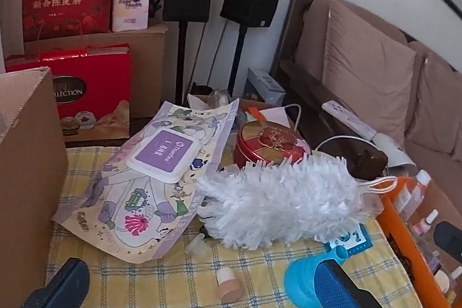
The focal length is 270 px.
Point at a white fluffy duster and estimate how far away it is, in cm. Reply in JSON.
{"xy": [282, 199], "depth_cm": 26.6}
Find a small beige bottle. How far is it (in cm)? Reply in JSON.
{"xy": [229, 286], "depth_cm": 24.1}
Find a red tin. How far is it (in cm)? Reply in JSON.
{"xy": [265, 142], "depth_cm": 36.5}
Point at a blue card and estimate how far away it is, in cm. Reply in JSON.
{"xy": [351, 240], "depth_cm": 31.3}
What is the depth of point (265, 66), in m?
1.119
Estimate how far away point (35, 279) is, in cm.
20.4
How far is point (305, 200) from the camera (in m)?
0.268
